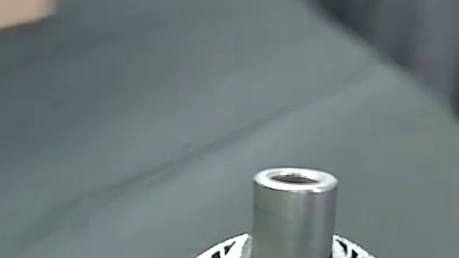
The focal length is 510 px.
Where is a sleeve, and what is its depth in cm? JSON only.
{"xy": [297, 213], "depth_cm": 11.7}
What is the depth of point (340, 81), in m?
0.511
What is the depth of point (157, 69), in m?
0.455
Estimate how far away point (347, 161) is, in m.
0.437
